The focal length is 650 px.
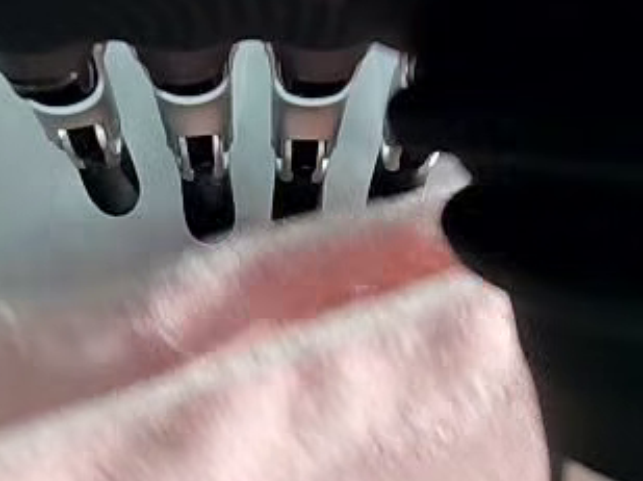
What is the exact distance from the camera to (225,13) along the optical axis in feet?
0.249

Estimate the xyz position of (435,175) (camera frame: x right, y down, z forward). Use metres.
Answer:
(0.030, -0.017, 0.182)

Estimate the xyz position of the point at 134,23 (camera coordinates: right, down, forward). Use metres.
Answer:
(-0.022, -0.026, 0.080)

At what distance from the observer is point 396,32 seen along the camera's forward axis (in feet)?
0.219

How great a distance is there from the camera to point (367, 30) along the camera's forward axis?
0.229 ft

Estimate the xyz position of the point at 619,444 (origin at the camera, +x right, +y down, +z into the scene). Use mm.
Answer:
(29, 20, 64)

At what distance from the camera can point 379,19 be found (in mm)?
67

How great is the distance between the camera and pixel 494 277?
68 mm

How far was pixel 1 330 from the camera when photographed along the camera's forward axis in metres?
0.197

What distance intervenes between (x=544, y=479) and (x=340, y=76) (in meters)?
0.113

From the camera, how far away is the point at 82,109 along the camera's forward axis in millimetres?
134

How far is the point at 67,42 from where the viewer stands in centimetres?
8.6

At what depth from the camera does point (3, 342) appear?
19.5 centimetres
